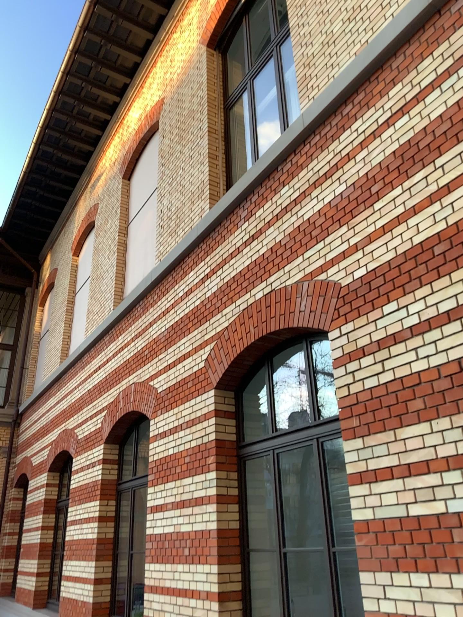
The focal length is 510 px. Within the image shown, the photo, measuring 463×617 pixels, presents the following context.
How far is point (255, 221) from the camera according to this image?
4949 millimetres

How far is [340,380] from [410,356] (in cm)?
65

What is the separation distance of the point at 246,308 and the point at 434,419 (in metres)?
2.33

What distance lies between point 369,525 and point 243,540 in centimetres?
186

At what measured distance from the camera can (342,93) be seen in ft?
13.8

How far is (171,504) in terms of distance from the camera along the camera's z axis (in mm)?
4926

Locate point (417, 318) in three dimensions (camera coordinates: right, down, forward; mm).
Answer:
(1134, 98, 3107)

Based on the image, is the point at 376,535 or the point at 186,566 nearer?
the point at 376,535

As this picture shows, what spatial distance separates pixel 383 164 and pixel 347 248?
2.11 ft

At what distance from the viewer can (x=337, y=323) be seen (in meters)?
3.74

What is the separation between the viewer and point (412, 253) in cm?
325

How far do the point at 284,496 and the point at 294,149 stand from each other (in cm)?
301

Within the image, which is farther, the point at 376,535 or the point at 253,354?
the point at 253,354

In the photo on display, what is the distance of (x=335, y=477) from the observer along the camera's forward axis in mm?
3791

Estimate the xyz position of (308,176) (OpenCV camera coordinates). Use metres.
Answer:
(0.67, -1.08, 4.36)

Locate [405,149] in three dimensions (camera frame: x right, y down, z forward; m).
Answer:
(1.19, -1.04, 3.47)

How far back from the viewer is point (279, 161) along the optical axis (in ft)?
15.7

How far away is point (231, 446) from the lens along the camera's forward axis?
4910 mm

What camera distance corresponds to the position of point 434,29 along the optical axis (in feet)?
11.2

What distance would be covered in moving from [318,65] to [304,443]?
10.9ft
